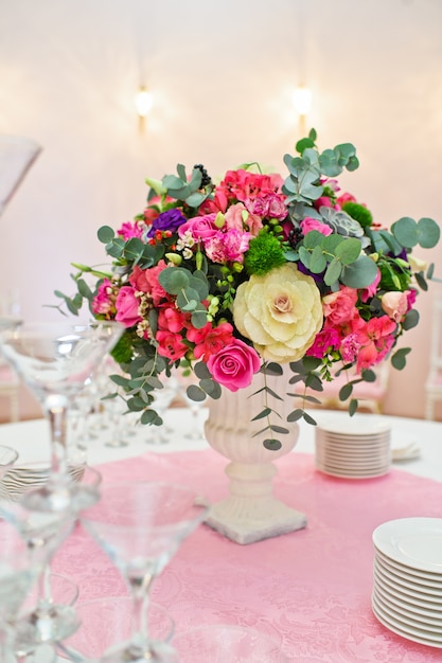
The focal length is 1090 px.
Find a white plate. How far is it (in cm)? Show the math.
Position in the image: (351, 473)
Edges: (317, 468), (386, 473)
Size in pixels = sqrt((386 - 317)**2 + (473 - 468)**2) = 69 px
Physical size ~ 13.4 cm
Distance = focal length * physical size / size in pixels = 1090 * 13.4 / 69 = 211.7 cm
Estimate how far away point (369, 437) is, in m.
2.128
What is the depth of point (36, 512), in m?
1.146
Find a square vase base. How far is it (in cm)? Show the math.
Position in the image: (255, 525)
Edges: (206, 523), (306, 523)
Size in pixels = 306 - 206 = 100 px
Physical size ~ 16.5 cm
Distance = focal length * physical size / size in pixels = 1090 * 16.5 / 100 = 179.8 cm
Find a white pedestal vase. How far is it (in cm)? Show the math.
Position in the image: (251, 462)
Edges: (251, 542), (255, 375)
Size in pixels = sqrt((255 - 251)**2 + (542 - 375)**2) = 167 px
Physical size ~ 27.7 cm
Distance = focal length * physical size / size in pixels = 1090 * 27.7 / 167 = 180.8 cm
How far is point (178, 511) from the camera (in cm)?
120.8
